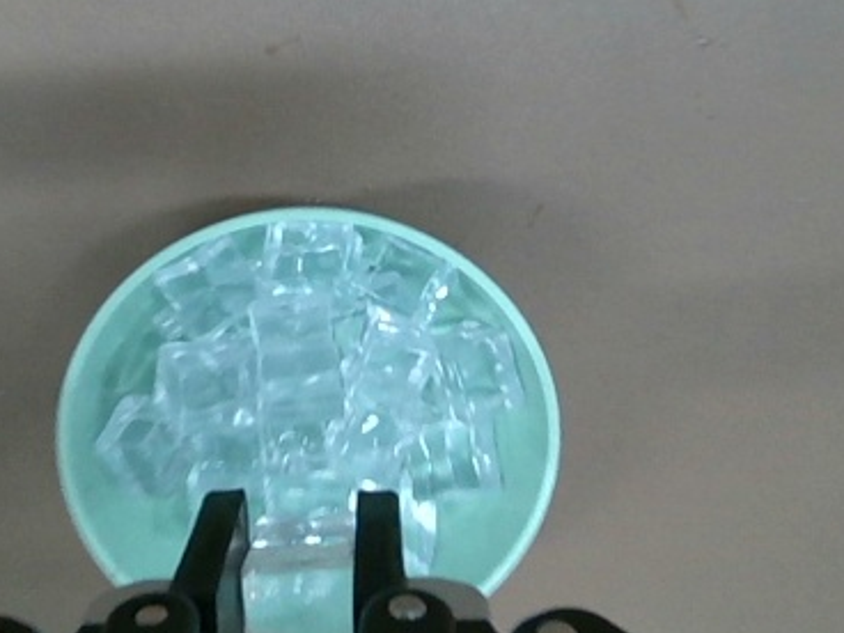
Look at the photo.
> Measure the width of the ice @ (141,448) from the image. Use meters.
Close to 0.026 m.
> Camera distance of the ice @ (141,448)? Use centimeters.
Roughly 25.0 cm.
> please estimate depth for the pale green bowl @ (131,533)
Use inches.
Maybe 9.9 in.
